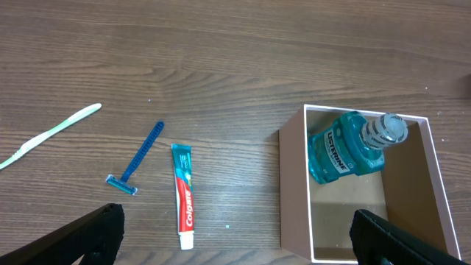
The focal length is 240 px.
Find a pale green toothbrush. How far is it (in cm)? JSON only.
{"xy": [89, 110], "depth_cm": 36.2}
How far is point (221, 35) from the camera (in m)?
0.448
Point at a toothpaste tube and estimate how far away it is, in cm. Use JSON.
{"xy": [180, 150], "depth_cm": 35.4}
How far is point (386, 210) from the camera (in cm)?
39.0
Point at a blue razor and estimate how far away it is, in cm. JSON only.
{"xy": [116, 182], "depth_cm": 33.4}
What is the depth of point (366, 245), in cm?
8.4
